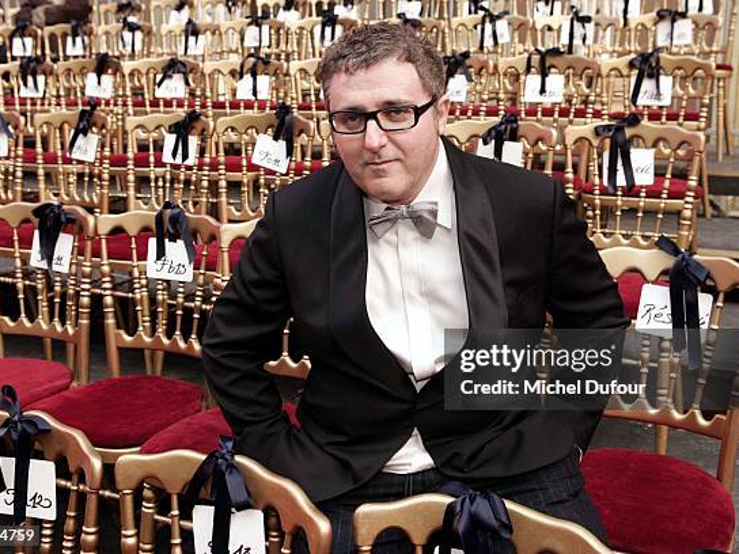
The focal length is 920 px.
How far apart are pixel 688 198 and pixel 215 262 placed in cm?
145

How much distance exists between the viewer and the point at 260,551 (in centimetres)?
120

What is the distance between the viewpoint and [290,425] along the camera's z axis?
1591 mm

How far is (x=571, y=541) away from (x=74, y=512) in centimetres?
80

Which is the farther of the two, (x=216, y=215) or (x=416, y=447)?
(x=216, y=215)

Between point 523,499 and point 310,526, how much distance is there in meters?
0.48

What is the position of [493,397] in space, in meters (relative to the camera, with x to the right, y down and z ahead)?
(0.20, 0.19, 1.44)

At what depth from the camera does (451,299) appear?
1.47 meters

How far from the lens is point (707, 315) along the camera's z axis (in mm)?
1788

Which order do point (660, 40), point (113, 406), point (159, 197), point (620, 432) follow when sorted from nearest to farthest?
1. point (113, 406)
2. point (620, 432)
3. point (159, 197)
4. point (660, 40)

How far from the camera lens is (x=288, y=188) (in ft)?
5.16

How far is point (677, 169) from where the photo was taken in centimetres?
401

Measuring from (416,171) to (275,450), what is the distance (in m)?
0.52

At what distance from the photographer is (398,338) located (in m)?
1.47

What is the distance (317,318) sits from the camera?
148cm

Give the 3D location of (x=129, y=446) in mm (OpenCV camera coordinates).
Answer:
(-531, 375, 2029)

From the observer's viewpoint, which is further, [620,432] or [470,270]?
[620,432]

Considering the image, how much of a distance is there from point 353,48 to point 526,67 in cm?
261

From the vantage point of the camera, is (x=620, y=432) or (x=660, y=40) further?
(x=660, y=40)

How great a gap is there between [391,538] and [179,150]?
7.58 ft

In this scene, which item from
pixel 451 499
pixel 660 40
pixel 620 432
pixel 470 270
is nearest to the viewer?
pixel 451 499

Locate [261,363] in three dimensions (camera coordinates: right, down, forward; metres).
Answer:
(-0.19, 0.15, 1.60)

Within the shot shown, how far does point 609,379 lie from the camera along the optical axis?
163cm
